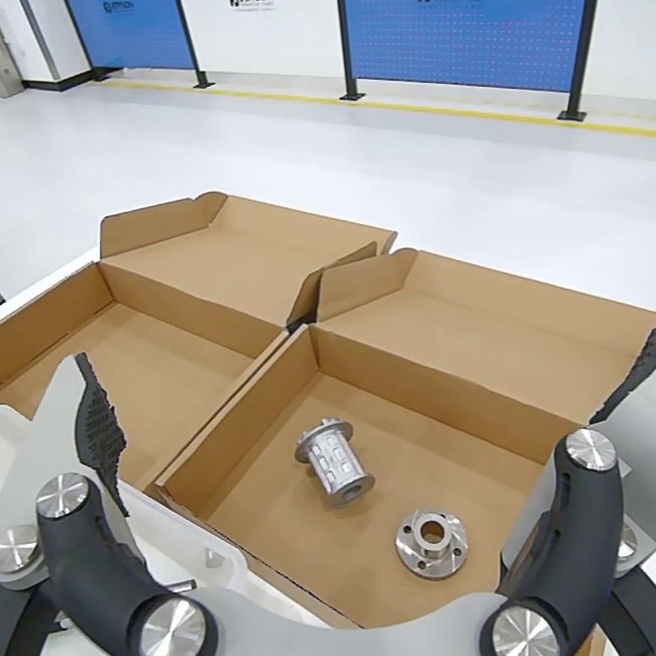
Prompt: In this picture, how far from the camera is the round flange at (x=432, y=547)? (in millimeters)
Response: roughly 372 millimeters

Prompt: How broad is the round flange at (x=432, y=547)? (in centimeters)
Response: roughly 6 centimeters

